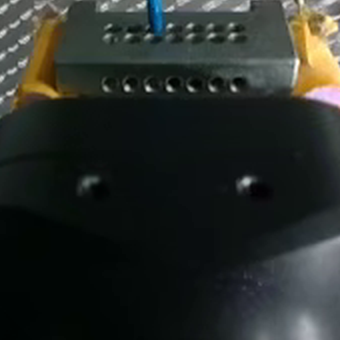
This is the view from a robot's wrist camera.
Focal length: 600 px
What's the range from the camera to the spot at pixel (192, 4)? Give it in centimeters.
44.6 cm from the camera.
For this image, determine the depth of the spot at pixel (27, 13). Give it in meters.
Maybe 0.471 m.
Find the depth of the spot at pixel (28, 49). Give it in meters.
0.486 m, roughly.
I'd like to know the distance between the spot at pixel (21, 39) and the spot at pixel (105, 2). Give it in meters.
approx 0.080 m
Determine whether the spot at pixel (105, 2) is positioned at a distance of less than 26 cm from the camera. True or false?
False
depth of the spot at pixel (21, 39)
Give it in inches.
Close to 19.0 in.
